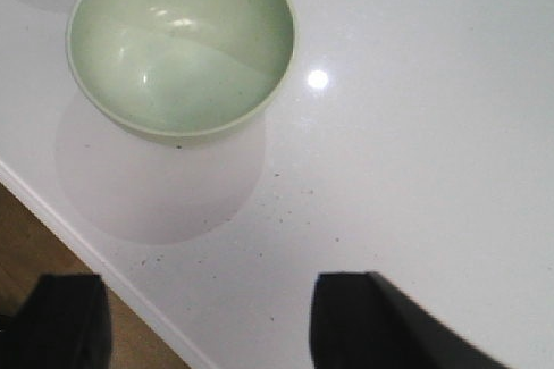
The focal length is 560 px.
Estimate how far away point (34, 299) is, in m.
0.10
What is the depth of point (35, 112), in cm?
37.4
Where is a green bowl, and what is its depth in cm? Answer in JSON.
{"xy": [182, 30], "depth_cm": 37.6}
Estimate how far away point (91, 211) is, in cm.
34.7
